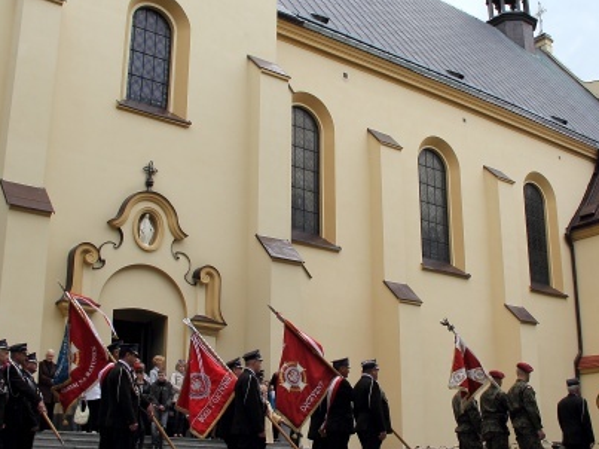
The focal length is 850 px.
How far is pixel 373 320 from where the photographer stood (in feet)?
70.8

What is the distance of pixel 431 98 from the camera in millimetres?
25617

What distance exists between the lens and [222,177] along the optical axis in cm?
1838

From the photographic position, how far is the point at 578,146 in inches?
1191

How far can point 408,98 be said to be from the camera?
24.9 meters

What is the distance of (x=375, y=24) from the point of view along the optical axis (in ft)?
87.9

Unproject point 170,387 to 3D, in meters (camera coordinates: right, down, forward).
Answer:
(-2.31, 2.92, 15.16)

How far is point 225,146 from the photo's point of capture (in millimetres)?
18684

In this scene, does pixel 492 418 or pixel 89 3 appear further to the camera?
pixel 89 3

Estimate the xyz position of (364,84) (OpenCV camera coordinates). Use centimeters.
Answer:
(183, -391, 2373)

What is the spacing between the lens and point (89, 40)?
17.4m

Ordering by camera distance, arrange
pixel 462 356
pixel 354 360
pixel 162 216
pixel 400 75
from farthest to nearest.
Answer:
pixel 400 75 → pixel 354 360 → pixel 162 216 → pixel 462 356

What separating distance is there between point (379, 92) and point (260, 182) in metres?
7.05

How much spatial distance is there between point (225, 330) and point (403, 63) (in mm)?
11007

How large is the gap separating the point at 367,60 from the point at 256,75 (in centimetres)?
536

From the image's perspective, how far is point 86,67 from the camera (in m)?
17.2

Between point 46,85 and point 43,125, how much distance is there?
805 millimetres

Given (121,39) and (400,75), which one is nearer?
(121,39)

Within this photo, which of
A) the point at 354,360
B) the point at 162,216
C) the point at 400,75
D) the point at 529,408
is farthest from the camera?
the point at 400,75

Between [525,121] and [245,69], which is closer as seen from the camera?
[245,69]

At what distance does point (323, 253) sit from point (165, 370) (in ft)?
19.7

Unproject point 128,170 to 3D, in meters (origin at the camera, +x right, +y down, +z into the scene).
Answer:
(-3.43, -1.09, 17.16)

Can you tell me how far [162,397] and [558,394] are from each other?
15676 mm
